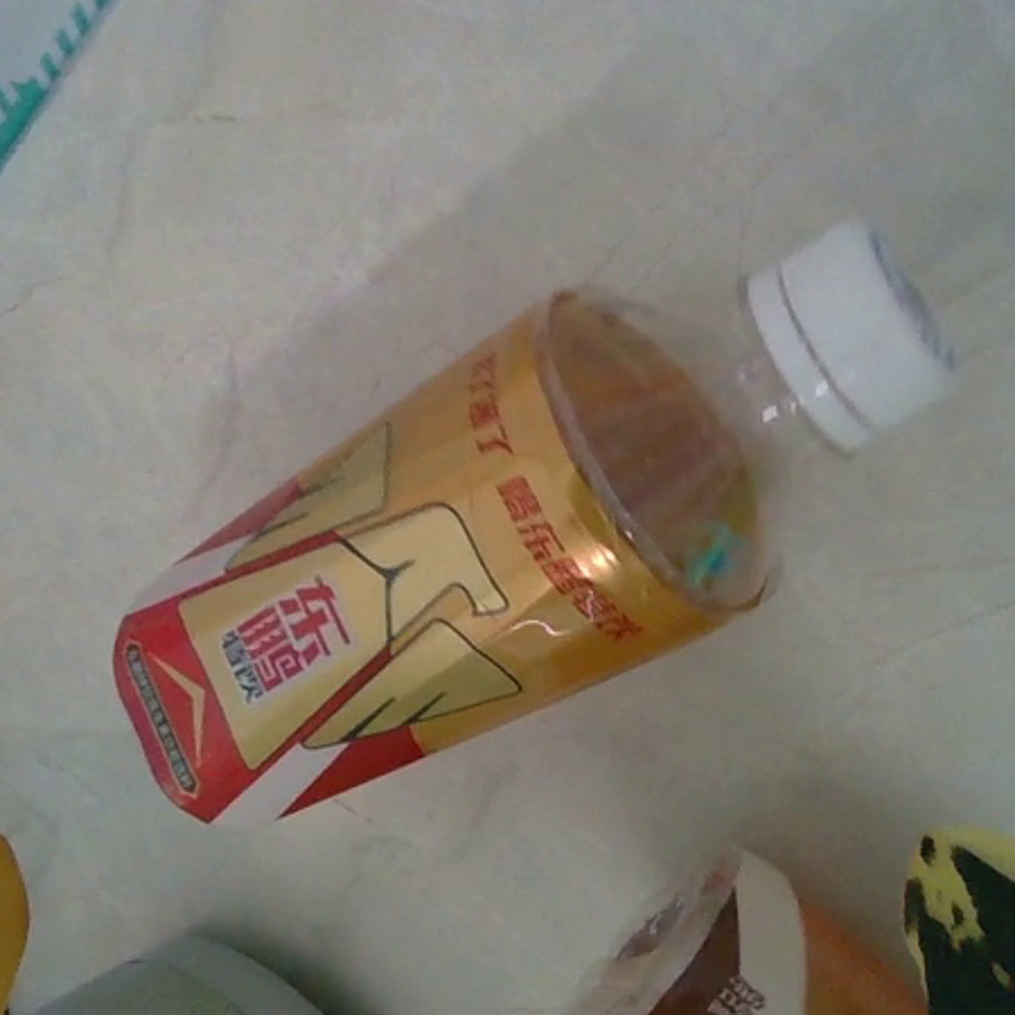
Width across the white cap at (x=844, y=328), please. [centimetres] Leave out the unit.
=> 2.1
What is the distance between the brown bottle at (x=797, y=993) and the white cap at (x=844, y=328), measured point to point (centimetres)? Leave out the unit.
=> 10.3
